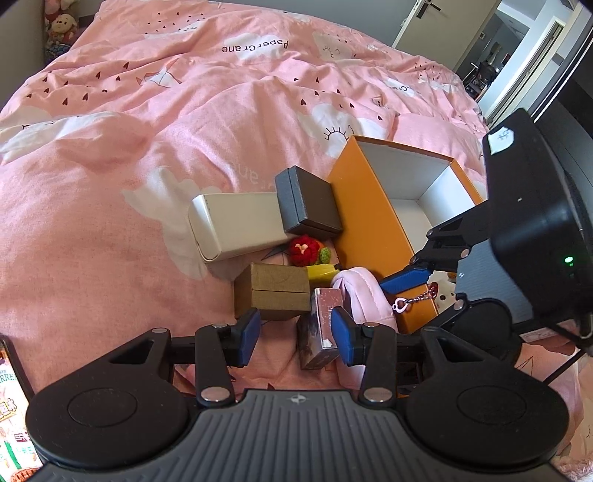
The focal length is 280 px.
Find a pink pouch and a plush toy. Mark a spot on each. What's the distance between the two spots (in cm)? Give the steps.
Pink pouch: pixel (363, 295), depth ≈ 23.5 cm
Plush toy: pixel (305, 251), depth ≈ 30.5 cm
Difference across the image ≈ 6.1 cm
Depth difference = 30.5 - 23.5 = 7.0 cm
Straight-line distance = √(difference across the image² + depth difference²) = √(6.1² + 7.0²) = 9.3 cm
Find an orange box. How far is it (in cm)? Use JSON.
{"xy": [394, 191], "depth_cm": 43.3}
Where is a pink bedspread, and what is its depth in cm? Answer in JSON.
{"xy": [174, 101], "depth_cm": 34.7}
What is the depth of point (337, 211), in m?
0.345
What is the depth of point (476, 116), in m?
0.892
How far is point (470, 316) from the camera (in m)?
0.124
